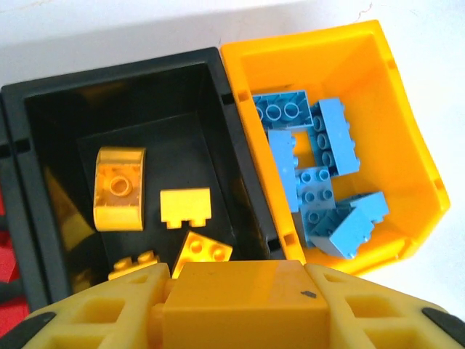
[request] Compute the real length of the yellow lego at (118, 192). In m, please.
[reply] 0.06 m
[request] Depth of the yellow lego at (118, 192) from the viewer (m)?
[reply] 0.20 m
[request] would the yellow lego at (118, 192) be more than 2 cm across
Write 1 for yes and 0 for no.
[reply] 1
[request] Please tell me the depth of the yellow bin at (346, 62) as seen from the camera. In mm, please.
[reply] 230 mm
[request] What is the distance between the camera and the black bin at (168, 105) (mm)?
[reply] 216 mm
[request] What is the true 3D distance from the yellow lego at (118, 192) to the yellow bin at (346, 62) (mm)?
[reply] 204 mm
